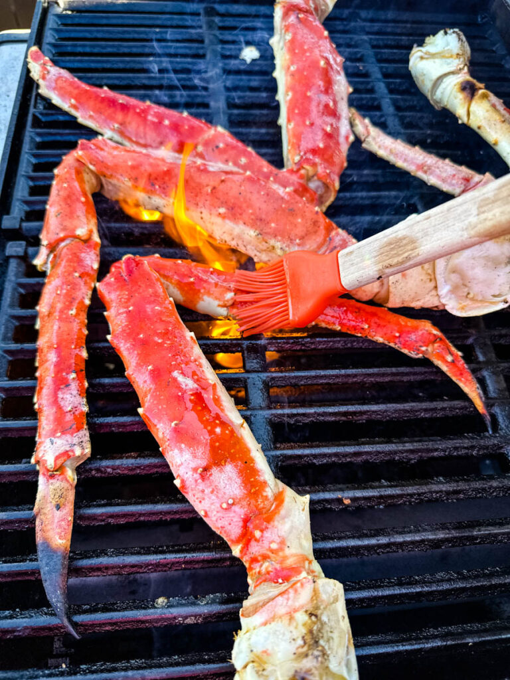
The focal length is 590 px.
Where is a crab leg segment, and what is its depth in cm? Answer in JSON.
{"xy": [64, 367], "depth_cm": 32.9}
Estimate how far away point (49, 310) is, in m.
0.35
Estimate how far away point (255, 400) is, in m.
0.38
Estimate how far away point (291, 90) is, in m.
0.41
